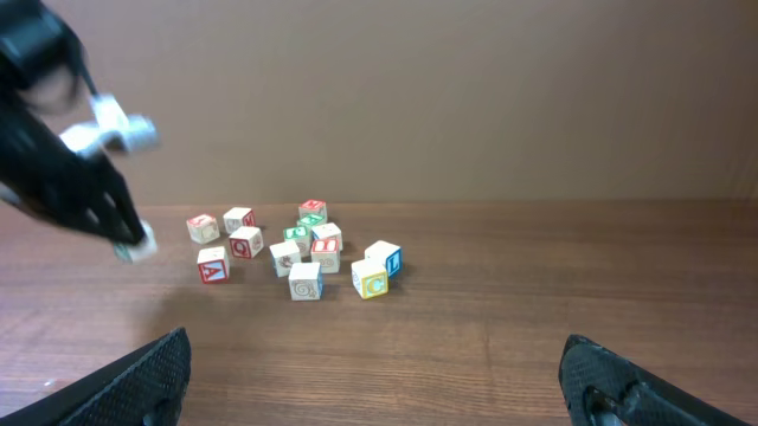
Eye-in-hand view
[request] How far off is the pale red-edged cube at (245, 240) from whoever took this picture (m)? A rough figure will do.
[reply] About 0.49 m.
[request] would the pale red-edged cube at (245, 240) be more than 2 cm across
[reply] Yes.
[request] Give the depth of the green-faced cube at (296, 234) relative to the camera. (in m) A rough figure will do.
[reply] About 0.48 m.
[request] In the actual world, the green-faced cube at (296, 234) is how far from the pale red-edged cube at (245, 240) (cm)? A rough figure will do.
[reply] About 7 cm.
